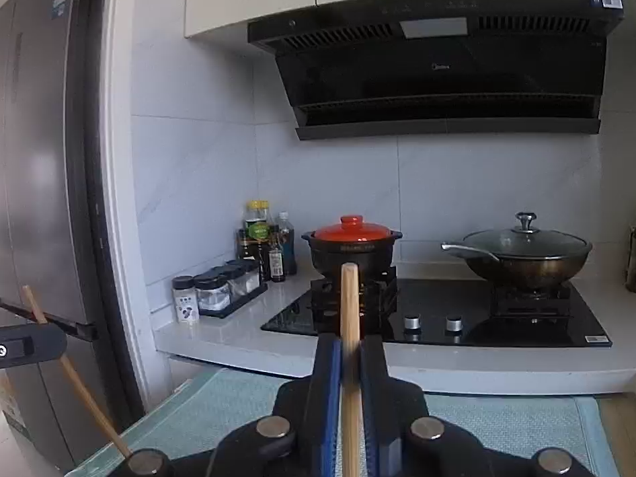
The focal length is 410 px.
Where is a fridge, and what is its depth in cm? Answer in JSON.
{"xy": [34, 211], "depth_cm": 90.9}
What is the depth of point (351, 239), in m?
0.956
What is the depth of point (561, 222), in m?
1.109
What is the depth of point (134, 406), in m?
0.878
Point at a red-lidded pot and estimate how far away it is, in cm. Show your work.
Position in the image: (359, 241)
Edge pixels: (309, 245), (393, 245)
Size in the image = 393 − 309 = 84 px
Real size ≈ 20.2 cm
Depth = focal length × real size / size in the image = 410 × 20.2 / 84 = 98.6 cm
